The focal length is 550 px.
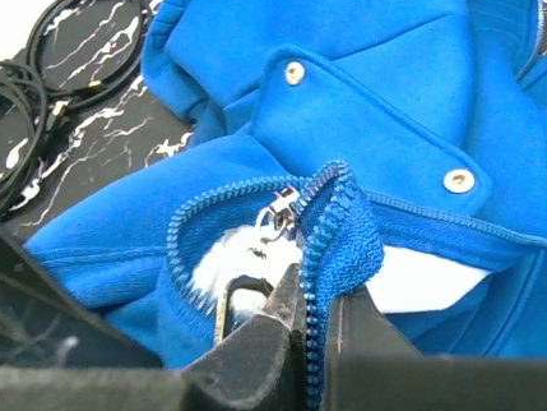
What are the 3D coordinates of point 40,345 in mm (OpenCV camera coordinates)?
(-49, 30, 126)

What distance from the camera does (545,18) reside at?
1.335 ft

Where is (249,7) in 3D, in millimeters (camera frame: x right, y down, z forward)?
(-17, -151, 431)

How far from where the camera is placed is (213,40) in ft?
1.429

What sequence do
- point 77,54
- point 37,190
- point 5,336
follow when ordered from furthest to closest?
1. point 77,54
2. point 37,190
3. point 5,336

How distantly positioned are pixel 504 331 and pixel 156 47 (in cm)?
36.8

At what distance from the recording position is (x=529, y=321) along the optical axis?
0.987 feet

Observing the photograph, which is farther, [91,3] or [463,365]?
[91,3]

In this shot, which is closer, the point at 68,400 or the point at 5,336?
the point at 68,400

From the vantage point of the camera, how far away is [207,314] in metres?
0.138

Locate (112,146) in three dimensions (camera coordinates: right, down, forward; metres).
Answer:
(-0.140, -0.053, 0.518)

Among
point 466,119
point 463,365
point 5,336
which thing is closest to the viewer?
point 463,365

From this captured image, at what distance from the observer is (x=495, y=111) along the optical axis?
0.309 metres

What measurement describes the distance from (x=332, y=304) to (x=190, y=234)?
5.2cm

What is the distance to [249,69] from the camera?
15.74 inches

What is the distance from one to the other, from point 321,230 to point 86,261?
3.48 inches

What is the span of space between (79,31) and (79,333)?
528mm

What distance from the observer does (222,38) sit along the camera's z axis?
16.94 inches

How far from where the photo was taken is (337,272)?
0.113 m

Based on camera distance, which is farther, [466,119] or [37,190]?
[37,190]

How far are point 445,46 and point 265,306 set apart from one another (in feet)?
0.899

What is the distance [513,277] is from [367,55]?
0.168m

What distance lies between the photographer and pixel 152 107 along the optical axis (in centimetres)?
51.8
